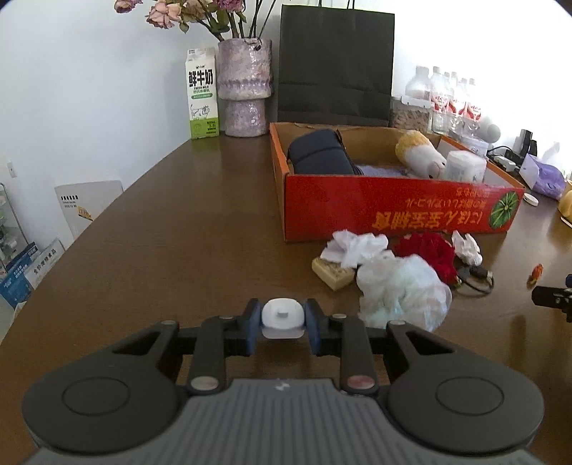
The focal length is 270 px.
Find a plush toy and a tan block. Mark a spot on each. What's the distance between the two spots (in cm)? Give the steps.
Plush toy: pixel (420, 150), depth: about 34.4 cm
Tan block: pixel (333, 274), depth: about 20.9 cm
Difference in the image plane: about 22.9 cm
Depth difference = 34.4 - 20.9 = 13.5 cm
Straight-line distance = sqrt(difference in the image plane^2 + depth difference^2) = sqrt(22.9^2 + 13.5^2) = 26.6 cm
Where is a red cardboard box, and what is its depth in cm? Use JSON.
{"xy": [393, 207], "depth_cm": 24.1}
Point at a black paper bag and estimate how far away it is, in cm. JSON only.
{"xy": [334, 68], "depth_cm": 48.8}
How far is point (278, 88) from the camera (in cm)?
52.6
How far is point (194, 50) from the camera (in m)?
0.506
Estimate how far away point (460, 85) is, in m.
0.516
